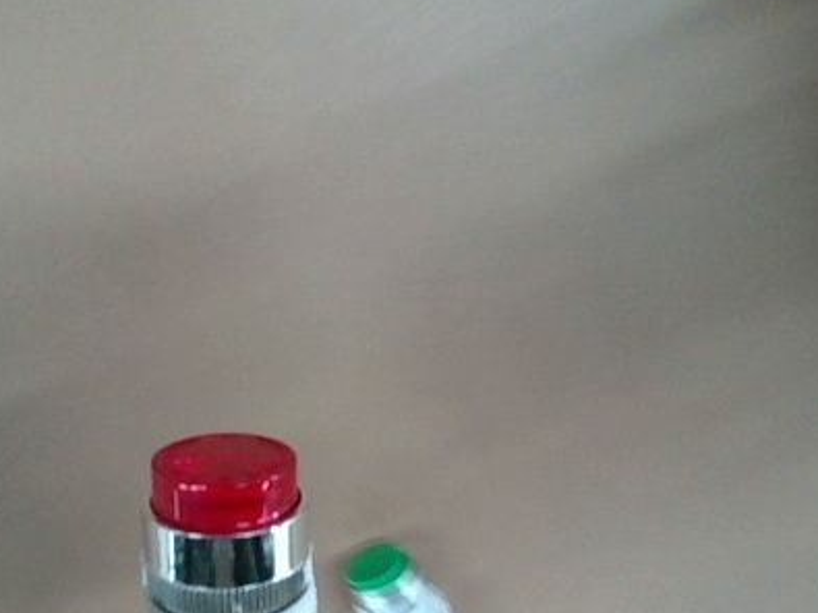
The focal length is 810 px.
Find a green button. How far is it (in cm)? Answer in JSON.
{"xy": [377, 566], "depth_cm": 30.1}
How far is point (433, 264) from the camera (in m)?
0.277
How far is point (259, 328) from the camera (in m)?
0.279
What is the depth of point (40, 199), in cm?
25.8
